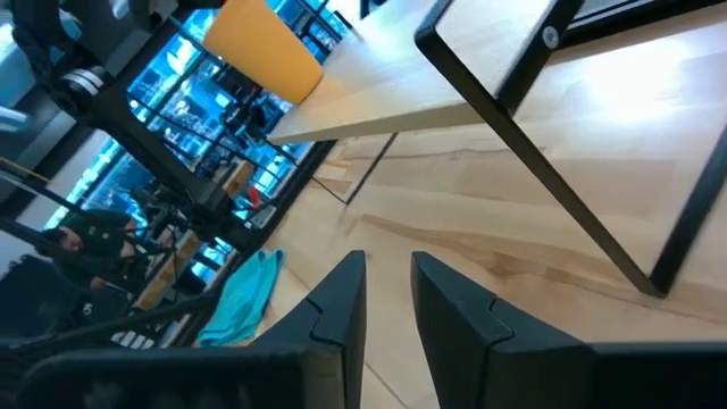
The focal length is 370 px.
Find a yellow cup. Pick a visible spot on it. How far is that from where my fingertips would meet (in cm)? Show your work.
Where the fingertips would meet: at (398, 266), depth: about 10.9 cm
Yellow cup: at (251, 39), depth: about 38.9 cm
Forward = object depth - fingertip depth = 38.9 - 10.9 = 28.0 cm
Right of the fingertips: about -12.8 cm
Down from the fingertips: about -19.2 cm
Total distance = sqrt(forward^2 + right^2 + down^2) = sqrt(28.0^2 + (-12.8)^2 + (-19.2)^2) = 36.3 cm
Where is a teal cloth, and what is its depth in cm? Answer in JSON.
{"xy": [231, 327], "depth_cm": 56.4}
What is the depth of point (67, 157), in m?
3.450
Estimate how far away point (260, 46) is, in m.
0.394
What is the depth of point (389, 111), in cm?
19.3
